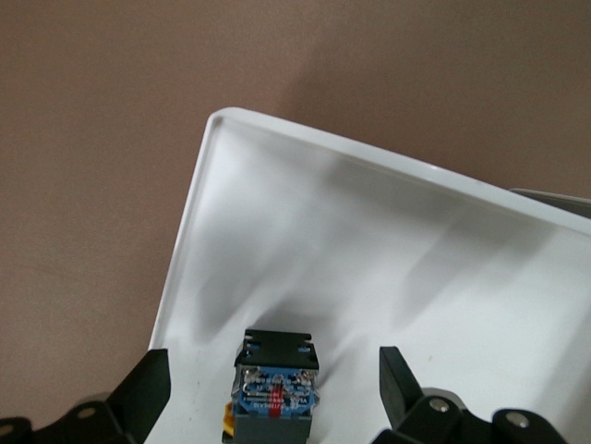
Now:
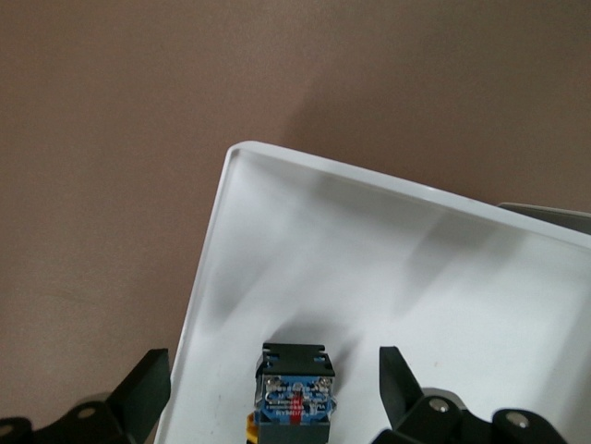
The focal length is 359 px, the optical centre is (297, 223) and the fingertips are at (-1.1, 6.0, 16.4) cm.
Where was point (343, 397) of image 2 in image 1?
[328, 391]
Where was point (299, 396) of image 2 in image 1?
[279, 388]
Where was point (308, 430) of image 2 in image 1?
[288, 424]
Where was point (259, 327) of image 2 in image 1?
[241, 312]
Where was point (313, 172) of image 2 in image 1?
[306, 146]
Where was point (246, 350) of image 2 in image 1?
[227, 335]
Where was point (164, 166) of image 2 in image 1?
[150, 135]
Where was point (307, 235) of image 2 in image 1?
[300, 217]
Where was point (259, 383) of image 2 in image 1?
[237, 372]
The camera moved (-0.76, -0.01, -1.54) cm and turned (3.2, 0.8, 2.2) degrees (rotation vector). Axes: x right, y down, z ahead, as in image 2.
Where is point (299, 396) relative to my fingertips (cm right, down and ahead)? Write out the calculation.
In image 1: (279, 388)
Lens distortion: small
Corrected for the turn = (279, 388) rotated by (-3.2, -0.8, -2.2) degrees = (280, 414)
Disparity in x = 280 - 299 = -19 px
Pixels from centre = 280 - 297 = -17 px
Depth = (focal length * move right - pixels from centre * move ahead) / disparity = (359 * (-0.76) - (-17) * (-1.54)) / (-19) = (-272.84 - 26.18) / (-19) = -299.02 / (-19) = 15.7 cm
Right of the camera = (x - centre x) * depth / focal length = (299 - 297) * 15.7 / 359 = 0.1 cm
Down from the camera = (y - centre y) * depth / focal length = (396 - 223) * 15.7 / 359 = 7.6 cm
Offset = (right, down, depth) - fingertips = (0.1, 7.6, 15.7) - (-1.1, 6.0, 16.4) = (1.2, 1.6, -0.7) cm
Between the fingers? maybe
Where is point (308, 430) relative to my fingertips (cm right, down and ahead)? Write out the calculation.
In image 1: (288, 424)
Lens distortion: small
Corrected for the turn = (288, 424) rotated by (-3.2, -0.8, -2.2) degrees = (291, 452)
Disparity in y = 452 - 430 = 22 px
Pixels from centre = 452 - 223 = 229 px
Depth = (focal length * move down - pixels from centre * move ahead) / disparity = (359 * (-0.01) - 229 * (-1.54)) / 22 = (-3.59 - (-352.66)) / 22 = 349.07 / 22 = 15.9 cm
Right of the camera = (x - centre x) * depth / focal length = (308 - 297) * 15.9 / 359 = 0.5 cm
Down from the camera = (y - centre y) * depth / focal length = (430 - 223) * 15.9 / 359 = 9.2 cm
Offset = (right, down, depth) - fingertips = (0.5, 9.2, 15.9) - (-1.1, 6.0, 16.4) = (1.6, 3.2, -0.5) cm
Between the fingers? no
